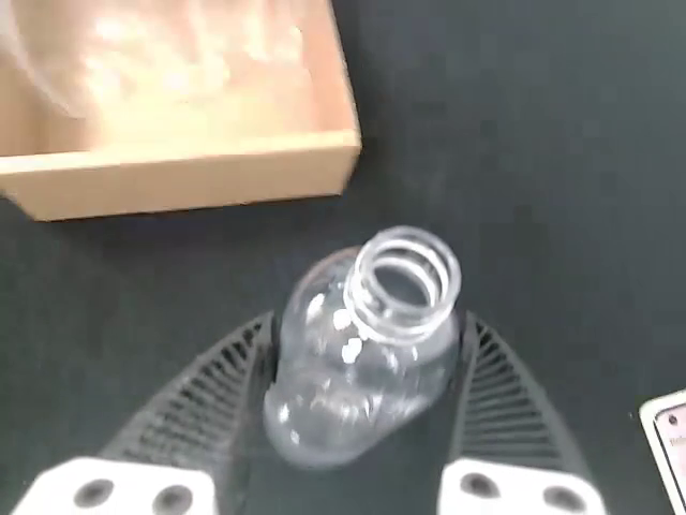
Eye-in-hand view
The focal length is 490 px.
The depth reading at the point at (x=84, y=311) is 228 mm.
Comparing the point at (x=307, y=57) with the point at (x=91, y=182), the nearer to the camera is the point at (x=91, y=182).
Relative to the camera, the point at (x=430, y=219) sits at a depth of 268 mm.
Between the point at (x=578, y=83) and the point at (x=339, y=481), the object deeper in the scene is the point at (x=578, y=83).
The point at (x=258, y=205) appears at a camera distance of 257 mm.
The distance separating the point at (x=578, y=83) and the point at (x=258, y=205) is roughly 215 mm.
